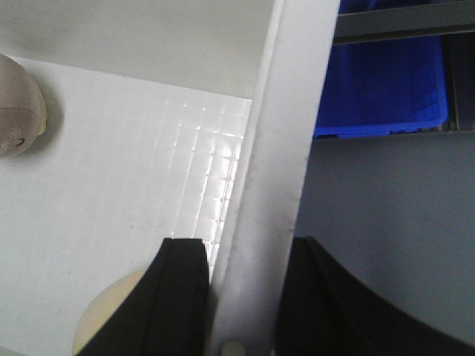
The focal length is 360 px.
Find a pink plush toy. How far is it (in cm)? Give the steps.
Pixel: (22, 103)
Endpoints: (23, 67), (23, 150)
Apparent size = 150 − 67 = 83 px
Physical size ≈ 7.1 cm
Distance from the camera = focal length × physical size ÷ apparent size = 360 × 7.1 ÷ 83 = 30.8 cm
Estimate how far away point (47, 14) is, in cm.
25.9
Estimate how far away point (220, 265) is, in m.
0.089
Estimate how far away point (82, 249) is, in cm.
33.6
